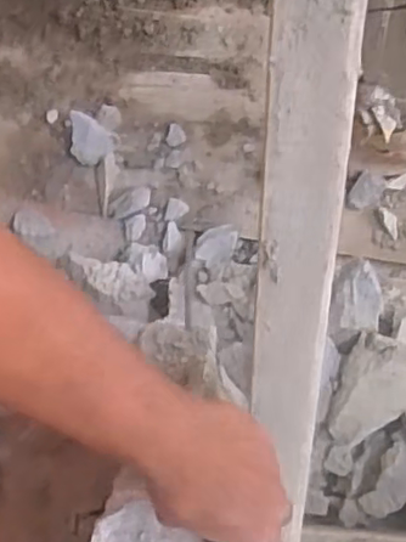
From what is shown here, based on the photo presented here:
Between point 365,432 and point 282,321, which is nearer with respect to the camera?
point 282,321

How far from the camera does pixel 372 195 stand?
4.148 ft

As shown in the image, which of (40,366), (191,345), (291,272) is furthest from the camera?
(191,345)

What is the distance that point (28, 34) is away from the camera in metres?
1.466

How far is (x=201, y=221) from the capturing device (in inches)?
50.56

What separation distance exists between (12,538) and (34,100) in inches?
29.85

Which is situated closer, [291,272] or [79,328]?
[79,328]

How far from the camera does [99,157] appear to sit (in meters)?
1.310

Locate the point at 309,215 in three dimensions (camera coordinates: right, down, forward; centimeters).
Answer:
(7.1, -3.7, 48.5)

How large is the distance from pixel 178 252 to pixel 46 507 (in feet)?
1.451

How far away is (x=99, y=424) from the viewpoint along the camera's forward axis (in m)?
0.414

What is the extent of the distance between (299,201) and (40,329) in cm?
19.3

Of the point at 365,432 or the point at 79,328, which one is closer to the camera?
the point at 79,328

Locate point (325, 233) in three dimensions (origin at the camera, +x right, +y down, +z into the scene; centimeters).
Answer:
(8.2, -2.5, 49.1)

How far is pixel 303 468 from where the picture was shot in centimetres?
61.2

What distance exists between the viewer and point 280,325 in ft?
1.791

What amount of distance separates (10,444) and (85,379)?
2.569ft

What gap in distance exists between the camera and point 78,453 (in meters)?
1.114

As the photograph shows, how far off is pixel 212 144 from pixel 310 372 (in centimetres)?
79.7

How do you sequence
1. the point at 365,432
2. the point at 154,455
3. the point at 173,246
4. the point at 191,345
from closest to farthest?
1. the point at 154,455
2. the point at 191,345
3. the point at 365,432
4. the point at 173,246

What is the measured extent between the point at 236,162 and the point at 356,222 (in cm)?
23.6

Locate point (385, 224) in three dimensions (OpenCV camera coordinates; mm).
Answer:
(315, -81, 1248)

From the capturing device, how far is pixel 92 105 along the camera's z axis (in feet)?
4.469
